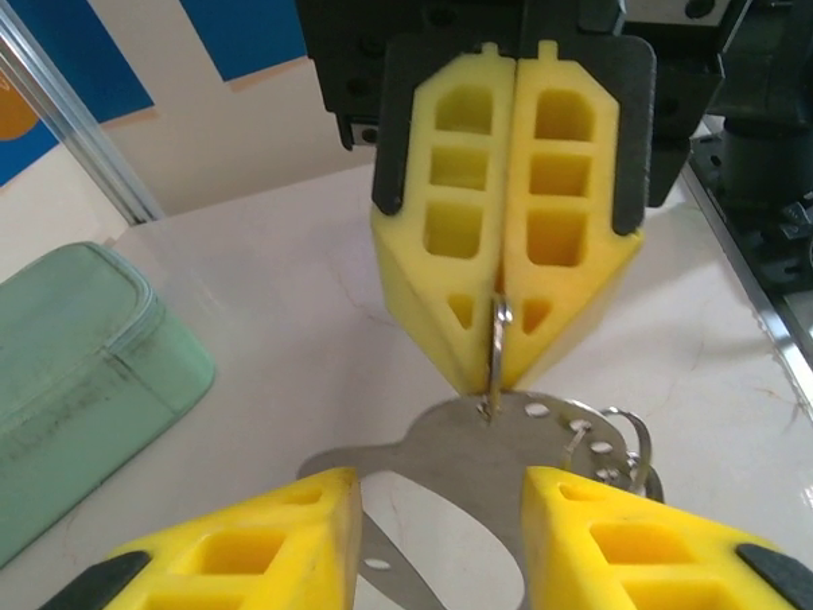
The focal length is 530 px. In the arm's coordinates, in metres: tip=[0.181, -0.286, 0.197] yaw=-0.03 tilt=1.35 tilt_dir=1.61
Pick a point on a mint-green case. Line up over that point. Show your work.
Mint-green case: pixel (100, 366)
Where the gripper would land: below the image
Error right in the image ~ -0.277 m
Error up in the image ~ 0.201 m
Image right, in the arm's axes = (cos(yaw), sin(yaw)) = (cos(-0.03), sin(-0.03)) = (1.000, -0.030)
Image up, in the arm's axes = (-sin(yaw), cos(yaw)) = (0.030, 1.000)
Move = error right * image right + error up * image up = -0.277 * (1.000, -0.030) + 0.201 * (0.030, 1.000) = (-0.271, 0.209) m
Target = tip + move = (0.181, -0.286) + (-0.271, 0.209) = (-0.090, -0.077) m
Length of the move = sqrt((-0.271)**2 + 0.209**2) = 0.342 m
Lined up before the move (within 0.02 m)? 0.342 >= 0.02, so no
